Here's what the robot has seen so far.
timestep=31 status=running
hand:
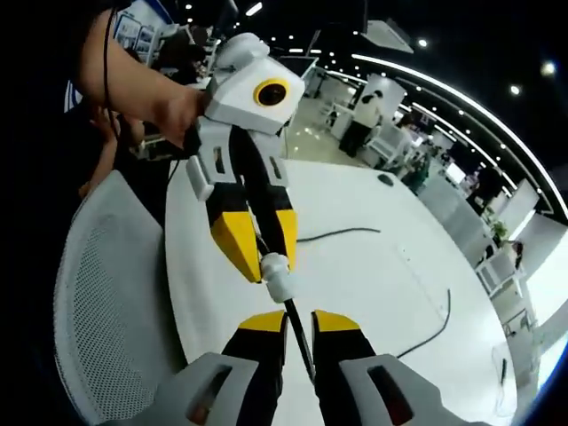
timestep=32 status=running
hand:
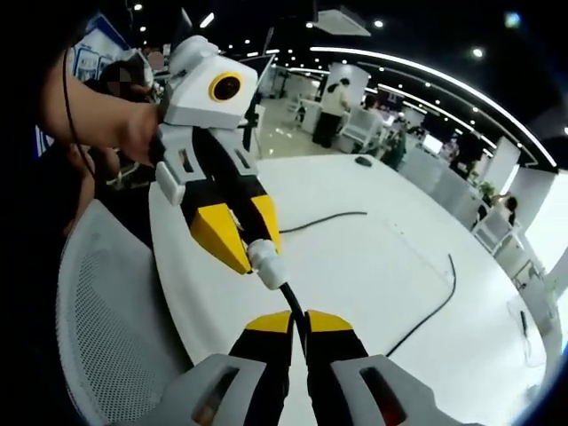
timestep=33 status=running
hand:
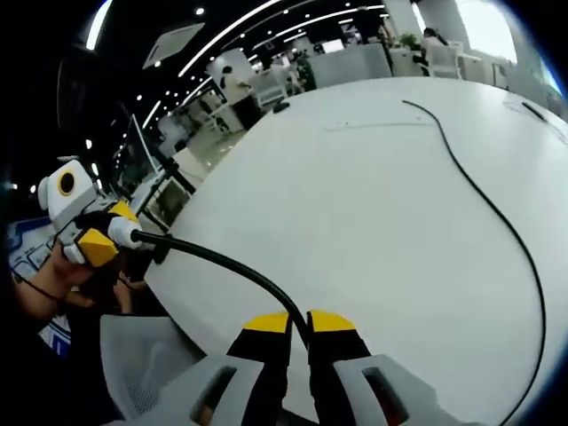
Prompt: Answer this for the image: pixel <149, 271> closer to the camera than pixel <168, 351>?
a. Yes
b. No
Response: b

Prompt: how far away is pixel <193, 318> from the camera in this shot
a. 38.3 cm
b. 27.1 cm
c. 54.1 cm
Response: b

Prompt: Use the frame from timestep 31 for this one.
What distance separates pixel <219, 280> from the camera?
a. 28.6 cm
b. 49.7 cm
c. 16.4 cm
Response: a

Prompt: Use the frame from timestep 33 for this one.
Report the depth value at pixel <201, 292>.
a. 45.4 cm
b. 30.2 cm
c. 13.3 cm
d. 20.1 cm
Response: b

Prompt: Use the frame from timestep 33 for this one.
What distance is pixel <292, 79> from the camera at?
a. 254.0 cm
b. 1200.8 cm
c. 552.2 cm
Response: a

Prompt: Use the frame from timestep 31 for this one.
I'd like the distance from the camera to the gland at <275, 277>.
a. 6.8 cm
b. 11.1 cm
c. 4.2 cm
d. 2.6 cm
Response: b

